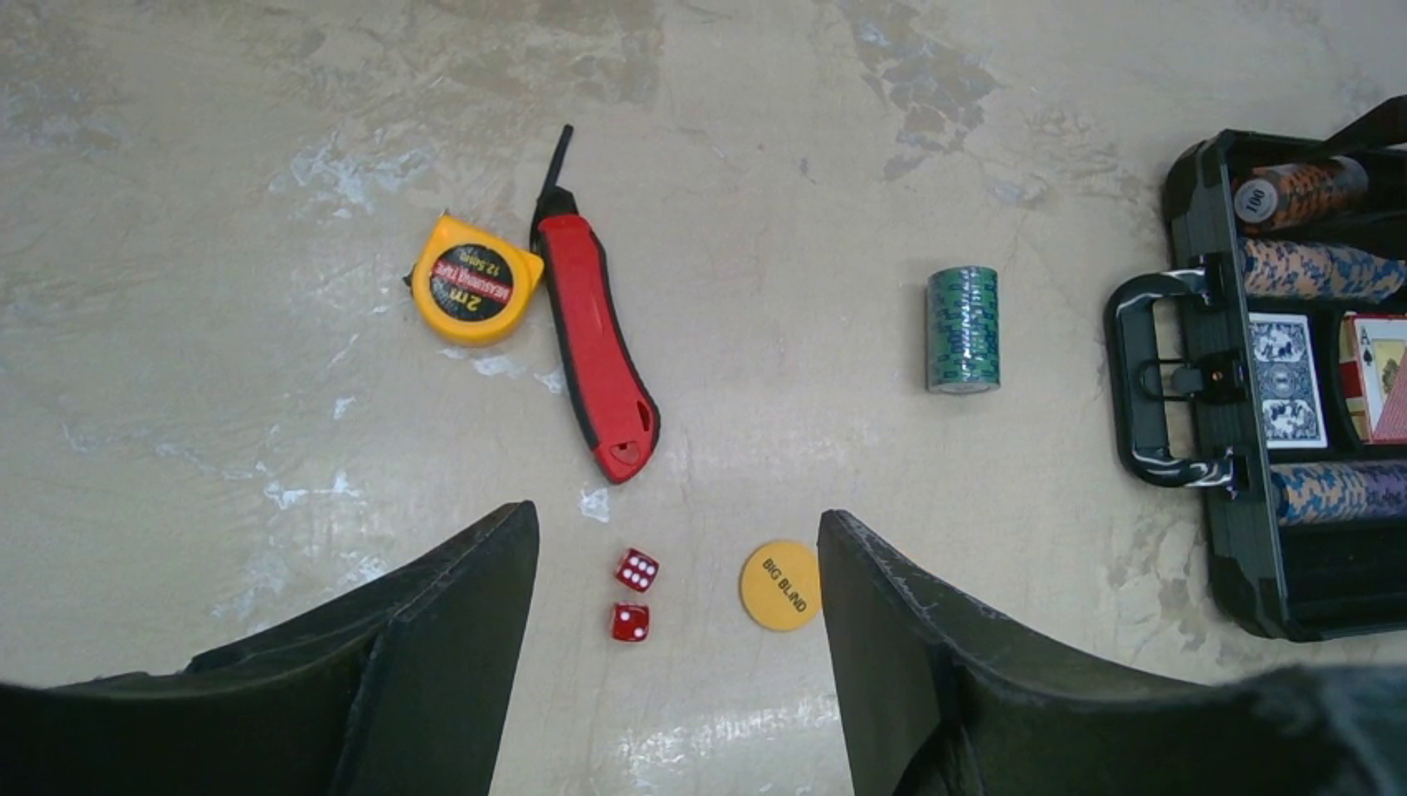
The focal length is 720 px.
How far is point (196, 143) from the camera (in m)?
0.35
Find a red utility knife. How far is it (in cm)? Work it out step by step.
Pixel: (613, 405)
Edges: (546, 181), (635, 473)
Size in the image = sqrt((635 - 546)^2 + (473 - 181)^2) = 305 px
Actual size: about 16.6 cm
Distance = focal length * actual size / size in the image = 720 * 16.6 / 305 = 39.2 cm
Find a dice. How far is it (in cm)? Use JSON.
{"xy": [628, 614], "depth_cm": 35.7}
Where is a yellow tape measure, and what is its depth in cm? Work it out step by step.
Pixel: (477, 274)
Edges: (419, 261), (523, 313)
Size in the image = sqrt((523 - 419)^2 + (313 - 261)^2) = 116 px
Actual size: about 5.6 cm
Distance = focal length * actual size / size in the image = 720 * 5.6 / 116 = 34.8 cm
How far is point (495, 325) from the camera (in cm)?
35.4
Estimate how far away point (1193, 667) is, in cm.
45.5
